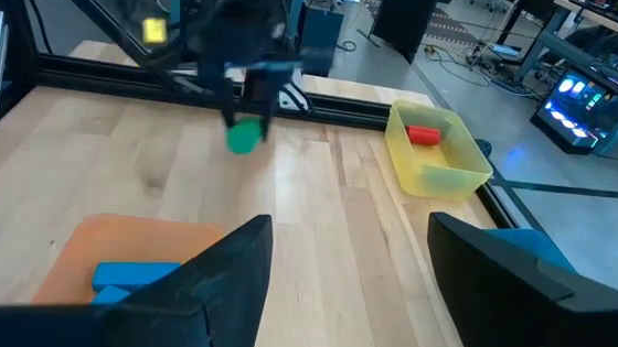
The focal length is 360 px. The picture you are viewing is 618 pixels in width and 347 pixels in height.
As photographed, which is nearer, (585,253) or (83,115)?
(83,115)

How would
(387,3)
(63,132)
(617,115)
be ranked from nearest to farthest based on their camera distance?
1. (63,132)
2. (617,115)
3. (387,3)

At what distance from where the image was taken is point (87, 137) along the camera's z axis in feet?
1.623

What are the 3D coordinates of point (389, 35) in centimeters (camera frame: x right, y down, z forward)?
(80.2, -137.9, 355.6)

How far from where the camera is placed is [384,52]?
11.435 ft

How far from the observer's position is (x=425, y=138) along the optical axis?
65.3 centimetres

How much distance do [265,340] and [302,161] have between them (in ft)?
0.932

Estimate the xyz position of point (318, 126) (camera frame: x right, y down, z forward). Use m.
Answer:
(0.017, -0.085, 0.642)

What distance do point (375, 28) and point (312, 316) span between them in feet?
12.255

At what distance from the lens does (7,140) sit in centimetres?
45.7

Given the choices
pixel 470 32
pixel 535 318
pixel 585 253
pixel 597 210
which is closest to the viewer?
pixel 535 318

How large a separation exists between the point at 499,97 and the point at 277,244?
3.446 metres

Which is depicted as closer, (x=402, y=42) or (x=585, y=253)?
(x=585, y=253)

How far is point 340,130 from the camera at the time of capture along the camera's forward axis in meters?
0.648

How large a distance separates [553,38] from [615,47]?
1.529 ft

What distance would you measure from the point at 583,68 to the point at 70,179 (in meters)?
3.442

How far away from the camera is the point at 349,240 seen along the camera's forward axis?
45.2cm

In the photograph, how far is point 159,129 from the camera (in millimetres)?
541

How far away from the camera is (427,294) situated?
1.360 feet

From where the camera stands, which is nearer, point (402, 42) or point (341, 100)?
point (341, 100)

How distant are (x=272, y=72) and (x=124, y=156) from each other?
0.835ft

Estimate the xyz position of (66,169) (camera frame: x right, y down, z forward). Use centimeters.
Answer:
(-30.2, -0.5, 44.3)

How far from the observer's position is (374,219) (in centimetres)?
49.1
